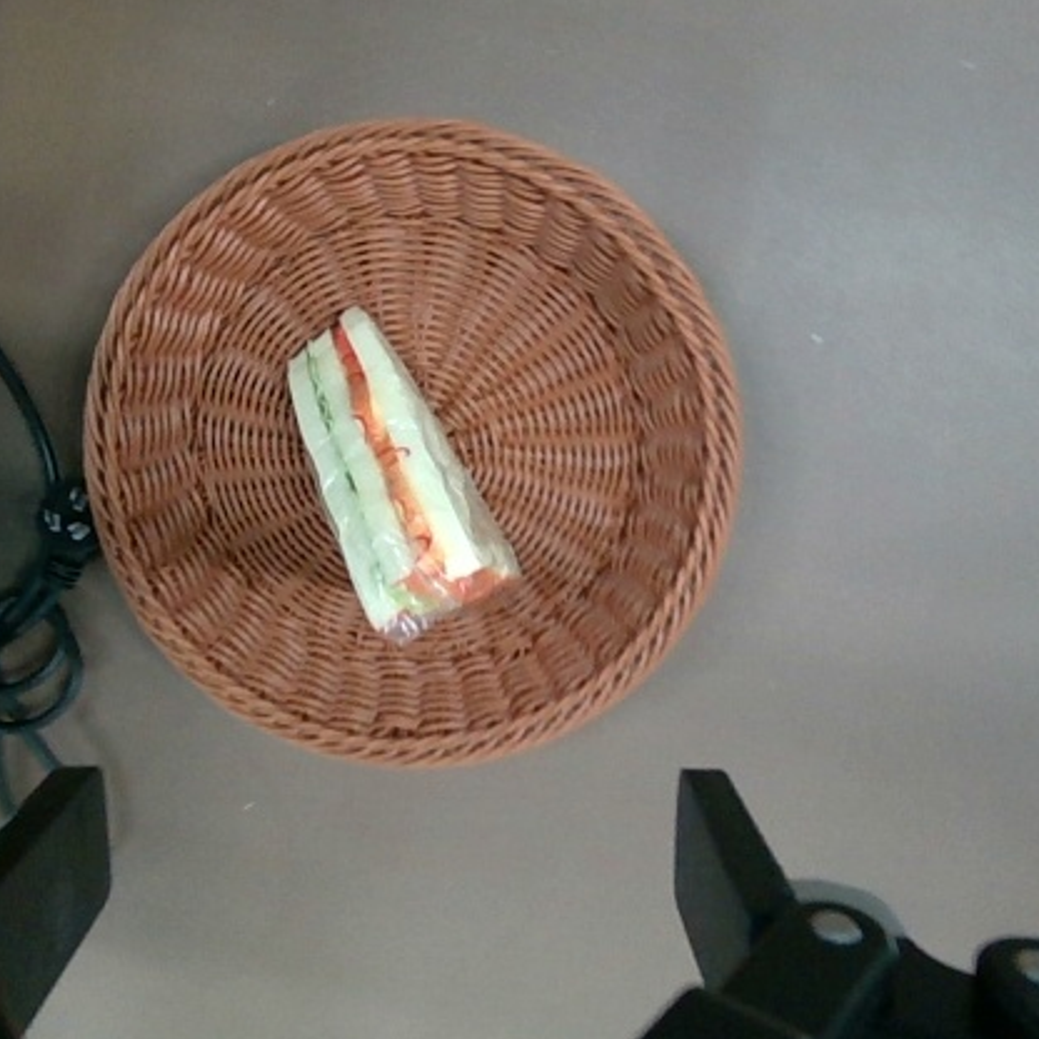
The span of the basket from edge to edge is two hundred ninety-one millimetres.
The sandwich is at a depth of three hundred ninety millimetres.
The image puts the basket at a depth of four hundred forty-nine millimetres.
